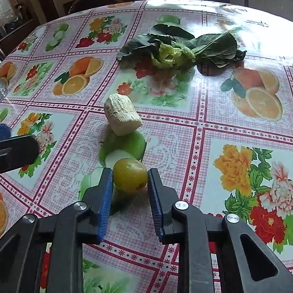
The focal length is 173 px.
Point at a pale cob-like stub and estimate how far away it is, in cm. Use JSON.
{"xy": [122, 117], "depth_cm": 14.6}
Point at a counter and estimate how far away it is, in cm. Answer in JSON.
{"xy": [222, 115], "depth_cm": 15.0}
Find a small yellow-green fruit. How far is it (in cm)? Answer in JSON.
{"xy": [130, 174], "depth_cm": 11.5}
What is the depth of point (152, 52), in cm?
21.0
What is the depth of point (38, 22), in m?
1.22
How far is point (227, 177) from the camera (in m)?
0.12
